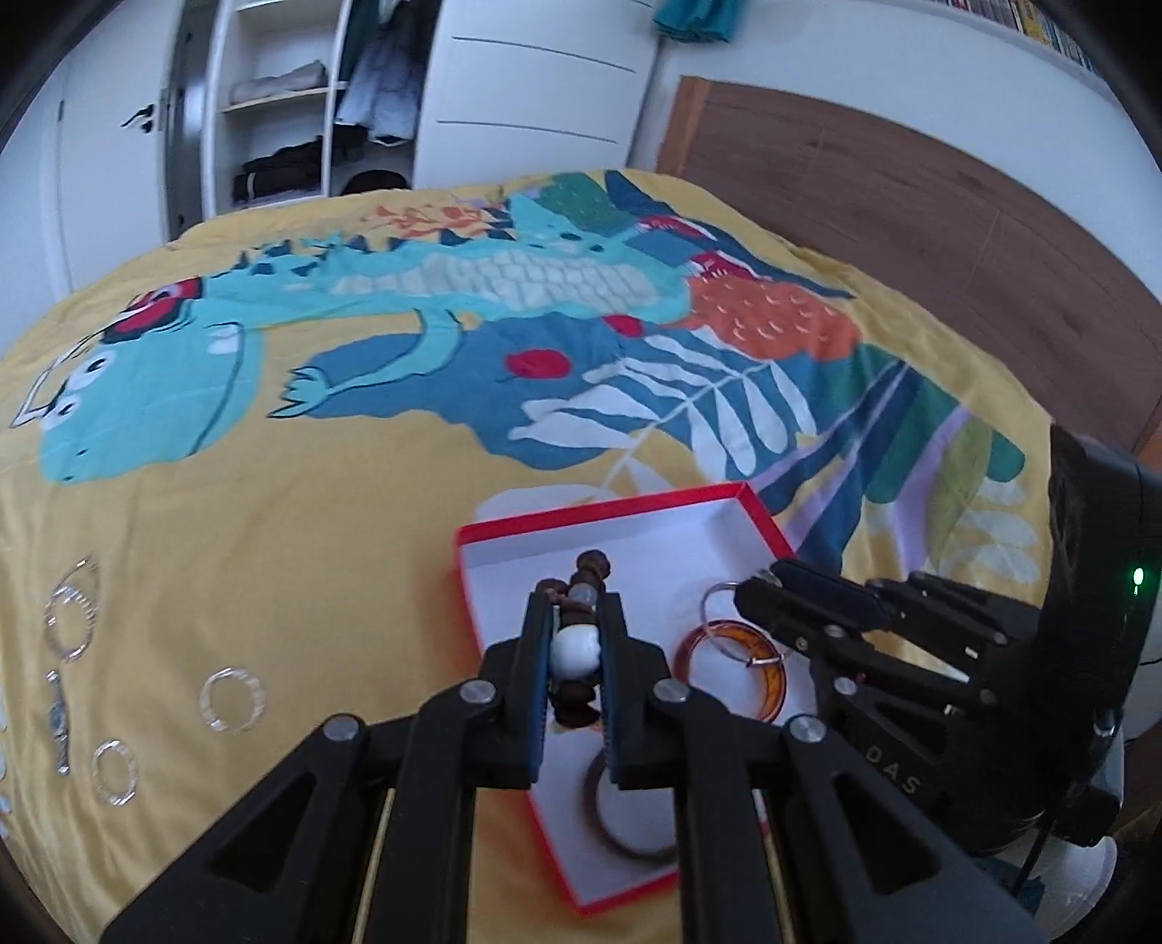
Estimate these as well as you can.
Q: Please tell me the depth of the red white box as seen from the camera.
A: 6.4 inches
